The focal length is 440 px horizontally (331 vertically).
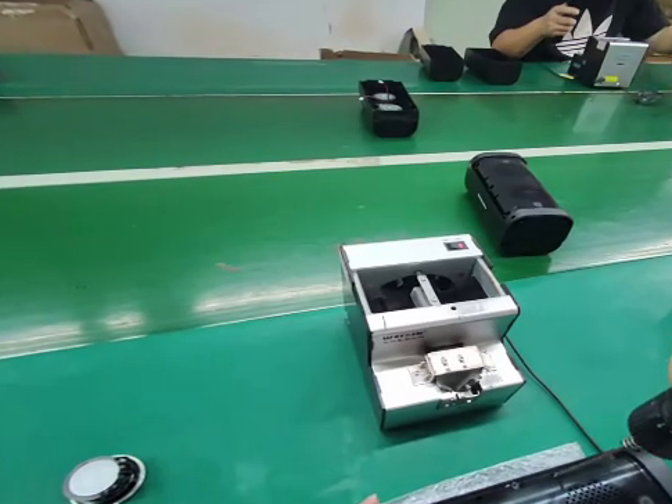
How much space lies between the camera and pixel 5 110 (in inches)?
46.53

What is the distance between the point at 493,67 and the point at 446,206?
2.805 feet

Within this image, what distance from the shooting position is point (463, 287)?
0.402 metres

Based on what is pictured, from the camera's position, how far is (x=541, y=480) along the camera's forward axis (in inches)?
10.43

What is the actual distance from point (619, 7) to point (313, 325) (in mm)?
1916

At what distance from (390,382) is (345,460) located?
10.7 centimetres

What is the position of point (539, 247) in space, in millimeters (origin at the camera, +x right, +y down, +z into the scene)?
(285, -11, 571)

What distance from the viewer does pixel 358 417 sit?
1.313 ft

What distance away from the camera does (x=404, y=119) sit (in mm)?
923

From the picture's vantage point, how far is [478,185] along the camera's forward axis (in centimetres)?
66.7

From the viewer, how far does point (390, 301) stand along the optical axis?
0.424 metres

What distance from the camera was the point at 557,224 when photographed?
1.781 ft

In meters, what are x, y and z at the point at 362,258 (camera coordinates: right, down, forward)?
(0.025, 0.008, 0.388)

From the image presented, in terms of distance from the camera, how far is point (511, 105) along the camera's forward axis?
1422 mm

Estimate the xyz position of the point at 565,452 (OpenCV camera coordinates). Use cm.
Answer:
(20.8, 24.7, 34.3)

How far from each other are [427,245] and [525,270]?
0.907ft
